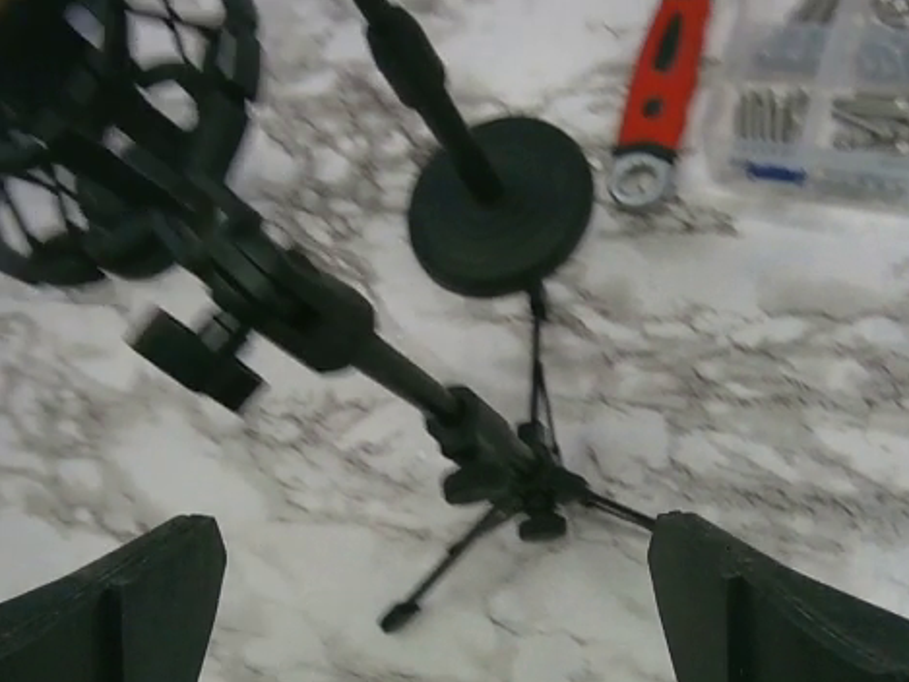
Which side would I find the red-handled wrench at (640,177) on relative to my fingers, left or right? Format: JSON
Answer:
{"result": "right"}
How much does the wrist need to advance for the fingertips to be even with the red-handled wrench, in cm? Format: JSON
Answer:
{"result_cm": 28.7}
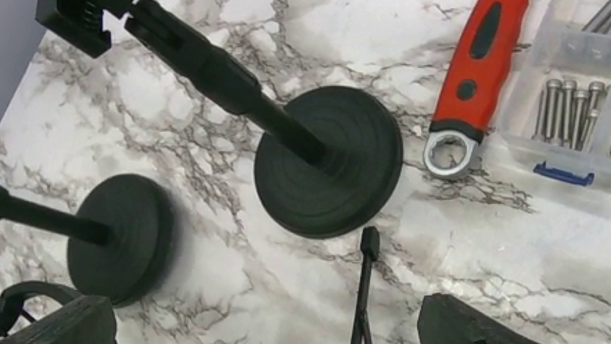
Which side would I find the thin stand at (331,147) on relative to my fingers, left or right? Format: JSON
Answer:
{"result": "right"}
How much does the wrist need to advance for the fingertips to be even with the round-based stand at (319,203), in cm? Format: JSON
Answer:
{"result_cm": 17.2}
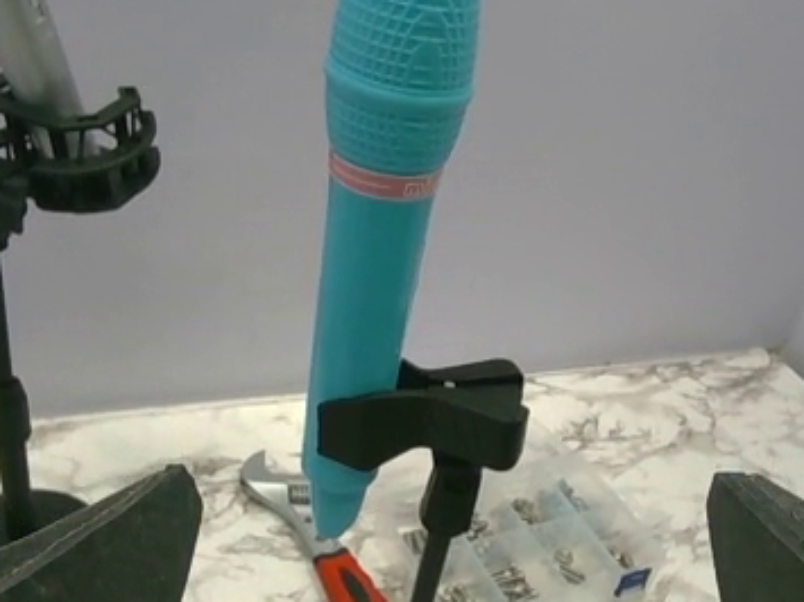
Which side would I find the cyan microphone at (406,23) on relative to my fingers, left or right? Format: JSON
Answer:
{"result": "left"}
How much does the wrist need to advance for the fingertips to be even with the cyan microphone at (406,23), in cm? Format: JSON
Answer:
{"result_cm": 15.5}
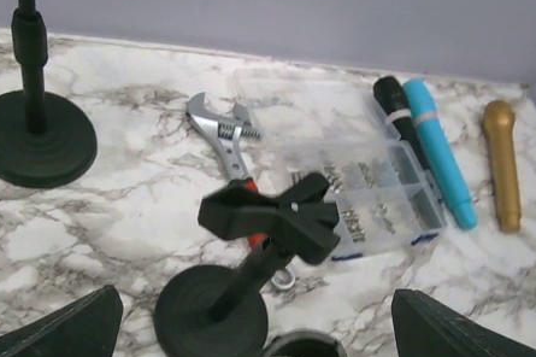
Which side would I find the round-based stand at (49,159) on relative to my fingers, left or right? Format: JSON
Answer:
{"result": "left"}
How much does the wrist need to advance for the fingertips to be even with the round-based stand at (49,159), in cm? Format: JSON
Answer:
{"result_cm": 26.5}
